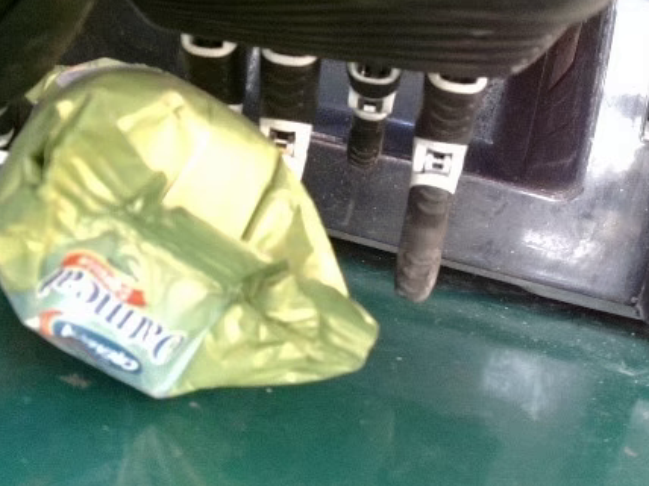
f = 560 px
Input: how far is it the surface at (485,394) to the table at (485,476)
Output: 3.8 cm
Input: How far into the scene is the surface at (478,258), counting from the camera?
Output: 21.6 cm
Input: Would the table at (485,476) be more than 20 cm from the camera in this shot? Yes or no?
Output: no
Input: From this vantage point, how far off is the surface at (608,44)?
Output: 19.3 cm
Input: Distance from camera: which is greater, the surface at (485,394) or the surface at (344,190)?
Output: the surface at (344,190)
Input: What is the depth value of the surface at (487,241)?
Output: 21.4 cm
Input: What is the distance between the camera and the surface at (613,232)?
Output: 20.0 cm
